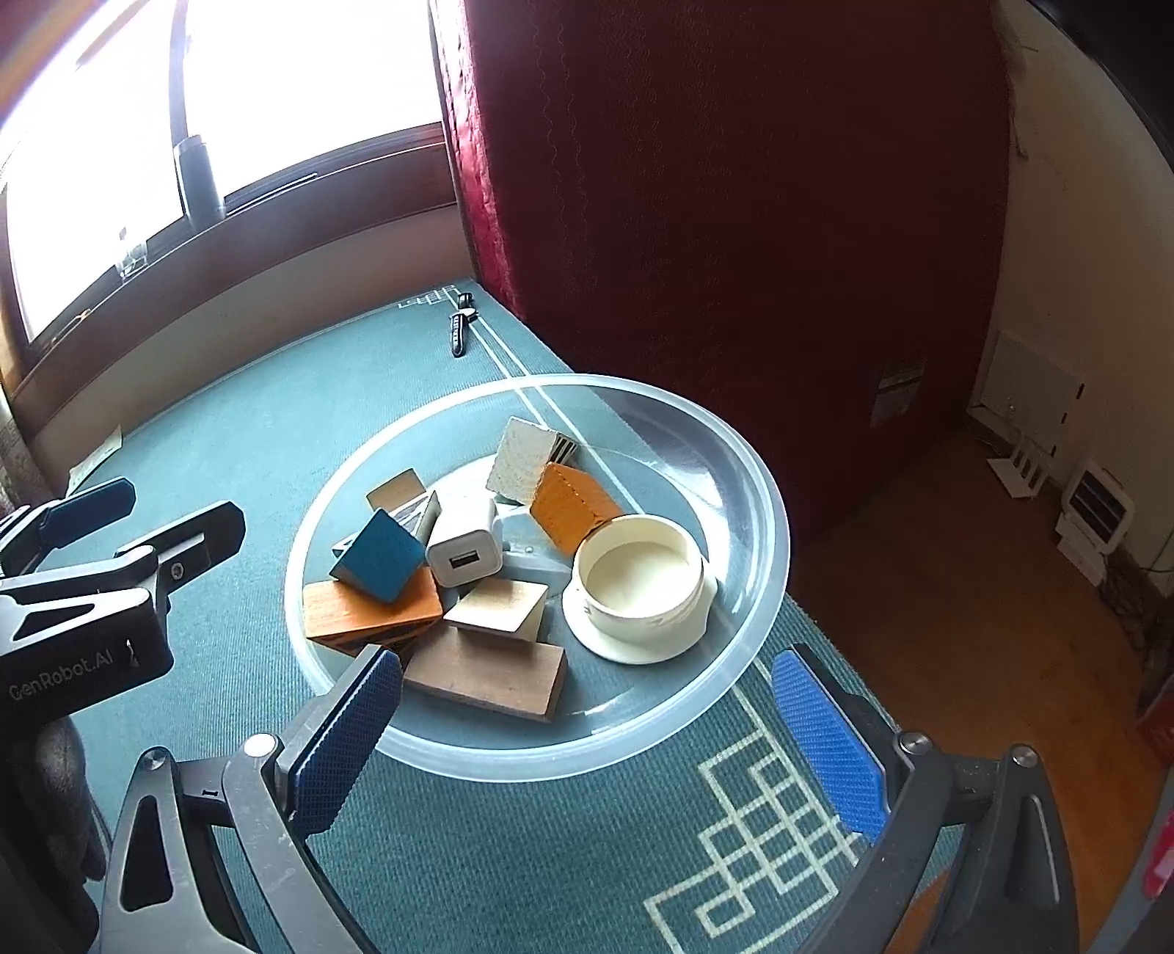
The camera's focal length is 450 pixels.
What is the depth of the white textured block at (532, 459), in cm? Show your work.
True size ≈ 4.2 cm
Endpoints: (517, 504), (544, 428)
Size in pixels = √((544 - 517)² + (504 - 428)²) = 81 px
Depth = focal length · true size / size in pixels = 450 · 4.2 / 81 = 23.3 cm
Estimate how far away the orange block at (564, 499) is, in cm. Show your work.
True size ≈ 3.2 cm
Endpoints: (542, 473), (592, 532)
Size in pixels = √((592 - 542)² + (532 - 473)²) = 77 px
Depth = focal length · true size / size in pixels = 450 · 3.2 / 77 = 18.7 cm
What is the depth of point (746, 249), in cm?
51.3
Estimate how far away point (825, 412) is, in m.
0.80
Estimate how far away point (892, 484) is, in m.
1.18
